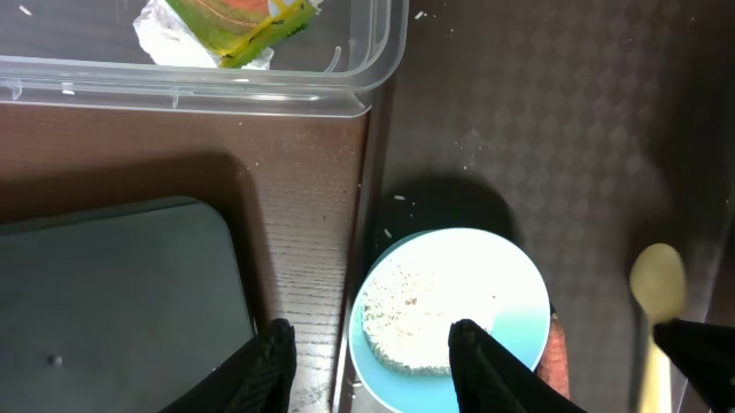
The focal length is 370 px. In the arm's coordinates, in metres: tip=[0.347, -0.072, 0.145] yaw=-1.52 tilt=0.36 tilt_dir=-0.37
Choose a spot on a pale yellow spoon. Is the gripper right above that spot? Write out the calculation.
Pale yellow spoon: at (657, 273)
Spot straight below the gripper: (334, 228)
Gap right in the picture ≈ 0.236 m
Gap up in the picture ≈ -0.038 m
Picture right, in the arm's axes = (cos(yaw), sin(yaw)) = (cos(-1.52), sin(-1.52)) = (0.051, -0.999)
Picture up, in the arm's axes = (-sin(yaw), cos(yaw)) = (0.999, 0.051)
Move = gap right * picture right + gap up * picture up = 0.236 * (0.051, -0.999) + (-0.038) * (0.999, 0.051) = (-0.026, -0.238) m
Goal = tip + move = (0.347, -0.072) + (-0.026, -0.238) = (0.321, -0.310) m
Distance to move = sqrt((-0.026)^2 + (-0.238)^2) = 0.239 m
Lined up (within 0.02 m)? 0.239 >= 0.02, so no
